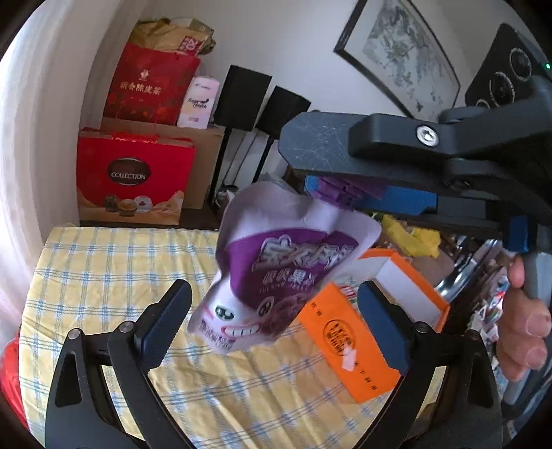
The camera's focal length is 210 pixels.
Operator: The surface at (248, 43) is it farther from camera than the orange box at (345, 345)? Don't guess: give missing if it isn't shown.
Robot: yep
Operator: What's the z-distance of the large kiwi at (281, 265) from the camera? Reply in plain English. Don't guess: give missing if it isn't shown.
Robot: missing
